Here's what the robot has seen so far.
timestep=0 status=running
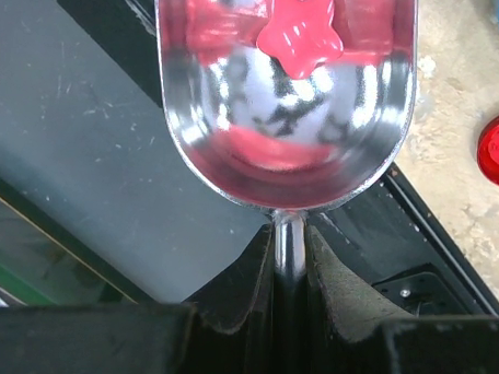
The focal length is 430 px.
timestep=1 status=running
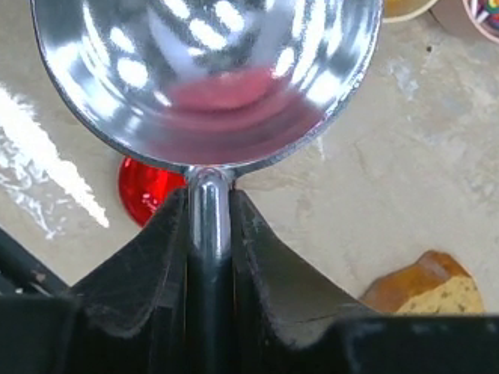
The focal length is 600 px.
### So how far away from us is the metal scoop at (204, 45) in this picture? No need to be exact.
approx. 5 inches

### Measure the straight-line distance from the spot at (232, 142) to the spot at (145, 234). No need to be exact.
approx. 1 inch

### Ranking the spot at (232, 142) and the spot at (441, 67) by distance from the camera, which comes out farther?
the spot at (441, 67)

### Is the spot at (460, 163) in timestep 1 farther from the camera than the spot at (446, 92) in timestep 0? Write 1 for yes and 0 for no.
1

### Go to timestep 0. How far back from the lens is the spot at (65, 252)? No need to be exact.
approx. 21 inches

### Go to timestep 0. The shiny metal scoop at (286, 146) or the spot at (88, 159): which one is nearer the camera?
the shiny metal scoop at (286, 146)

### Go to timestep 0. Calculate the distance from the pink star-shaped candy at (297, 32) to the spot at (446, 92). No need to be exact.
approx. 8 inches

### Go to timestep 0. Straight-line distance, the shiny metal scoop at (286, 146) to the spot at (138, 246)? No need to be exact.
approx. 16 inches

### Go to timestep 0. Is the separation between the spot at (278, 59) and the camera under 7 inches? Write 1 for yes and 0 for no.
1

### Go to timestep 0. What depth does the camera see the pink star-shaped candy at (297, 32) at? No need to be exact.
approx. 5 inches

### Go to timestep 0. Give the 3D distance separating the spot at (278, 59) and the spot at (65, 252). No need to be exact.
approx. 19 inches

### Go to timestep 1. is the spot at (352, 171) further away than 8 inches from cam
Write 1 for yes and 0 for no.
1

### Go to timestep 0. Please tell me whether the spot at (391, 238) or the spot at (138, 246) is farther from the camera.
the spot at (138, 246)

